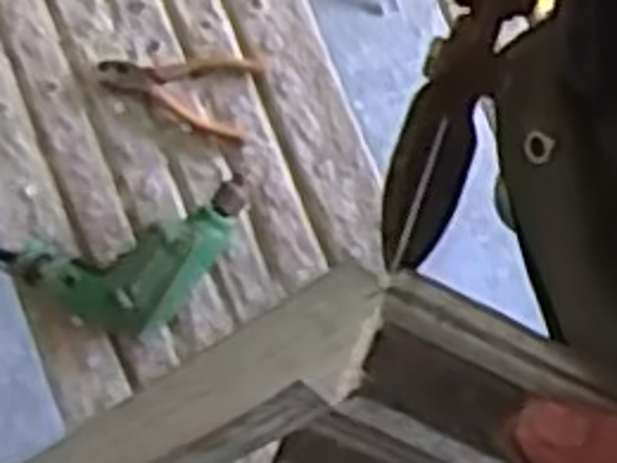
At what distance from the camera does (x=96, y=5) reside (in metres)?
1.599

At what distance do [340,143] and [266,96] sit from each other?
0.323ft

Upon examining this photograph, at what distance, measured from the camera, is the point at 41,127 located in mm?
1589

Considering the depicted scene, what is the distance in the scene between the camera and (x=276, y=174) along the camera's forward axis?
1514mm

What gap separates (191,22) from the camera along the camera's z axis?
1538mm

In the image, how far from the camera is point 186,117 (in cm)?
156.2

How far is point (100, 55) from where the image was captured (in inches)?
62.78

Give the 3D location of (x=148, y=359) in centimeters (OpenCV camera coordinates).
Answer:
(-17.0, 13.8, 149.1)

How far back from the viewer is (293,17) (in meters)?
1.539

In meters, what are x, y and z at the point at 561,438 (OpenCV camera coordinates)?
(0.059, 0.048, 0.310)

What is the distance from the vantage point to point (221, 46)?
4.985ft

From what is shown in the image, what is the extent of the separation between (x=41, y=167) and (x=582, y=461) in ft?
4.347

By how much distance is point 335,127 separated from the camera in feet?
5.066

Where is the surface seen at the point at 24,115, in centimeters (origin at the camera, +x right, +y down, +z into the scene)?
(-31.9, -13.3, 159.1)

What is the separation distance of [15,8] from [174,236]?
0.352 m
